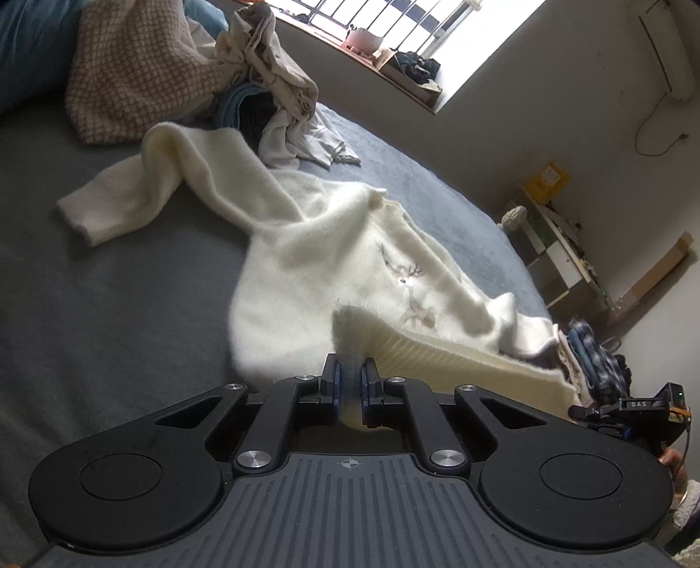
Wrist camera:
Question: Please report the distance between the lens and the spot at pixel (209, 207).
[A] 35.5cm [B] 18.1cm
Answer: [A]

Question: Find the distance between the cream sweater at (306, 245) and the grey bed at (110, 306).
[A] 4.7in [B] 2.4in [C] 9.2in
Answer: [C]

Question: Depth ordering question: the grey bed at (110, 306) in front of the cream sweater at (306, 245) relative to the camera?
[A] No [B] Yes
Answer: [B]

